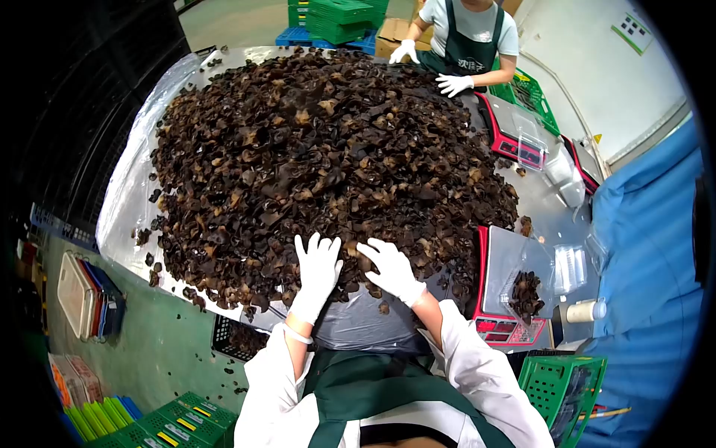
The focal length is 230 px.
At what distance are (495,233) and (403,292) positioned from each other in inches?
11.51

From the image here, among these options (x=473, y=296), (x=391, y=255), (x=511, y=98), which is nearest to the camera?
(x=391, y=255)

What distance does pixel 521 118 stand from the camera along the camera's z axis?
0.673 metres

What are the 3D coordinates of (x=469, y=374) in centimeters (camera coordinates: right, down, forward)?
(18.3, 24.0, 29.2)

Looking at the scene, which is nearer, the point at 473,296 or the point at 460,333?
the point at 460,333

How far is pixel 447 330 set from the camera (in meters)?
0.370

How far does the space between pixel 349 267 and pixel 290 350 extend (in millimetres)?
236

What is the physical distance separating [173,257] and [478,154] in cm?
97.5

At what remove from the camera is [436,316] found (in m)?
0.395

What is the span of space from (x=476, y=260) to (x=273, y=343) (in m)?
0.547

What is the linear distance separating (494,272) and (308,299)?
432 millimetres

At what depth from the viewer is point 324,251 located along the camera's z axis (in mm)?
470

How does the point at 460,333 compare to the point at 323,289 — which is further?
the point at 323,289

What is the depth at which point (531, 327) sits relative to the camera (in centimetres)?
48.9

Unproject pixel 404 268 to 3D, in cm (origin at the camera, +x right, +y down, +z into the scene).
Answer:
(9.6, 8.3, 47.9)

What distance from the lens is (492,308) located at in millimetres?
454

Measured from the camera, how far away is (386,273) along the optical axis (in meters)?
0.478

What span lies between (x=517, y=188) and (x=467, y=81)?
0.503 metres

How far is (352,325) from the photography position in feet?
1.691

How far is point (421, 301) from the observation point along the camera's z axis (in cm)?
42.5

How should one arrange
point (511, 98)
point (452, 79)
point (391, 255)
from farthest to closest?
point (511, 98), point (452, 79), point (391, 255)

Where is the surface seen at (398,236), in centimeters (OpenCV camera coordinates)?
(9.6, 1.8, 55.8)
